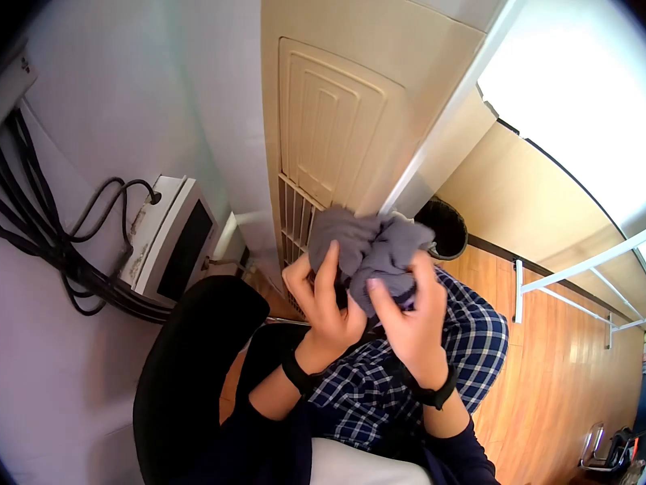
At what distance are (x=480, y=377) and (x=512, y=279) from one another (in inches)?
54.05

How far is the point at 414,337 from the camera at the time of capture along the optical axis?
7.81 inches

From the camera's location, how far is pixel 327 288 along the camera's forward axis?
20.0 centimetres

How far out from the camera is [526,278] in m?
1.30

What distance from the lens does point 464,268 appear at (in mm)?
1229

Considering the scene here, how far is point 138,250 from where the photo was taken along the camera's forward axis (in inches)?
11.92

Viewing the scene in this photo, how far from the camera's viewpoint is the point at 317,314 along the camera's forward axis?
0.688ft

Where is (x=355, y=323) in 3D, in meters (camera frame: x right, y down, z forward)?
(0.031, 0.078, 0.231)

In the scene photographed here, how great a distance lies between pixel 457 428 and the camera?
0.23 meters

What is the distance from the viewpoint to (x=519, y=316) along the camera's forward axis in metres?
1.10

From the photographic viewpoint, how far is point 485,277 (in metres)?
1.20

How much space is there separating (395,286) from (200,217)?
37.5 cm

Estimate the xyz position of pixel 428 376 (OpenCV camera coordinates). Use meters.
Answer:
(0.108, 0.135, 0.212)

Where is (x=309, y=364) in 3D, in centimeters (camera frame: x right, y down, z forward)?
(-1.7, 14.6, 27.5)

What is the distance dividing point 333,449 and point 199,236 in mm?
419

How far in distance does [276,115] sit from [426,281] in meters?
0.17

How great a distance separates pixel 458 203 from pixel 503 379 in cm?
101.1
